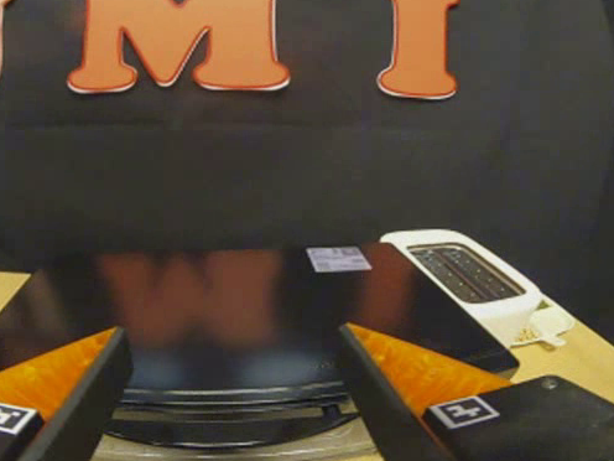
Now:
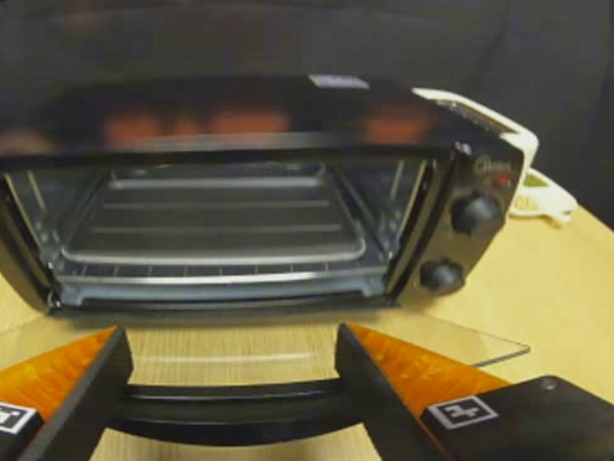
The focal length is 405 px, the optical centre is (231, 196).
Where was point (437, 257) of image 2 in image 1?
hidden
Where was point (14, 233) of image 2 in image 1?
hidden
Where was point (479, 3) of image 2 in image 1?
[484, 104]
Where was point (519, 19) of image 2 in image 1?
[523, 116]
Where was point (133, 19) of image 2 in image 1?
[123, 137]
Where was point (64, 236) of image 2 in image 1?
hidden
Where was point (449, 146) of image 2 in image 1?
hidden
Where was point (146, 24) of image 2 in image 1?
[137, 141]
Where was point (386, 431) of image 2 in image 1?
on the gripper
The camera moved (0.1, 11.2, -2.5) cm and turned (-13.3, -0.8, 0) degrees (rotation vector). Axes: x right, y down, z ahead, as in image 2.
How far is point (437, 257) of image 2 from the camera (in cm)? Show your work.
Match in image 1: hidden, so can't triangulate
Depth by eye ≈ 27.9 cm
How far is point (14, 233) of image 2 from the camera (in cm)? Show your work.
Match in image 1: hidden, so can't triangulate
Depth by eye ≈ 26.1 cm
